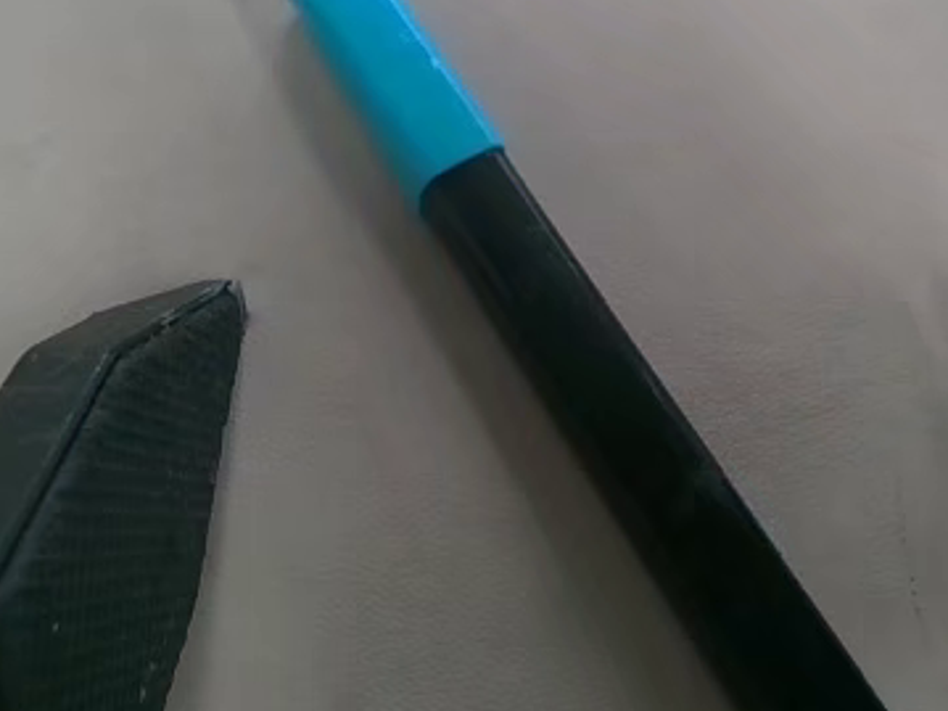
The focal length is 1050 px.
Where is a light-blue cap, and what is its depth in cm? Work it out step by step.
Pixel: (386, 59)
Edges: (340, 83), (423, 31)
Size in the image = √((423 − 340)² + (83 − 31)²) = 98 px
Actual size ≈ 1.0 cm
Depth = focal length × actual size / size in the image = 1050 × 1.0 / 98 = 10.7 cm
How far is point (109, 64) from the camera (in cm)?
11.6
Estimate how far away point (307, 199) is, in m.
0.111
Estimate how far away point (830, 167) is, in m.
0.115
